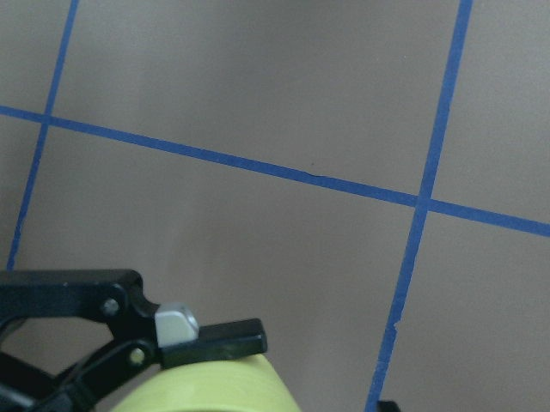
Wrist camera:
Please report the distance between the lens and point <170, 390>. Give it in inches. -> Looks like 5.1 inches.
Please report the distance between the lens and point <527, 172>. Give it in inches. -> Looks like 12.3 inches.
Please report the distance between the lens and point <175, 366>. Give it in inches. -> Looks like 5.8 inches.
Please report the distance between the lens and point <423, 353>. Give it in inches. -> Looks like 12.7 inches.
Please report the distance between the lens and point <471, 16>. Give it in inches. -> Looks like 13.0 inches.
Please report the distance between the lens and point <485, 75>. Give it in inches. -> Looks like 12.7 inches.
